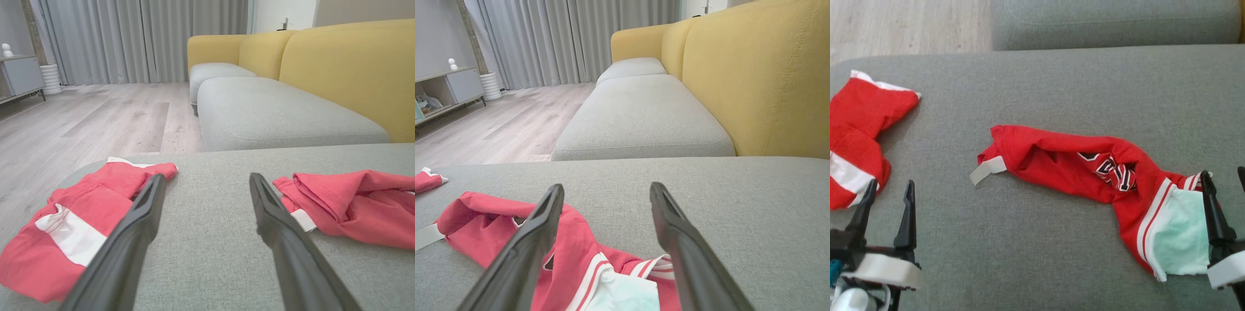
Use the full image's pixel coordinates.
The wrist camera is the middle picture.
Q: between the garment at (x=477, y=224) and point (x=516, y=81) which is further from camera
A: point (x=516, y=81)
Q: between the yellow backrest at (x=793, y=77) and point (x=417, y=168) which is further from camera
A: point (x=417, y=168)
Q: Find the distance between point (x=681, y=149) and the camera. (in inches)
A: 24.5 in
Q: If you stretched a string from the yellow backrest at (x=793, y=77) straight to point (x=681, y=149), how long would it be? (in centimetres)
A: 28.4 cm
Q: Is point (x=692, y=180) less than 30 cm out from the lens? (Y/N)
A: N
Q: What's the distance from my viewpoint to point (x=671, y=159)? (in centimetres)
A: 49.0 cm
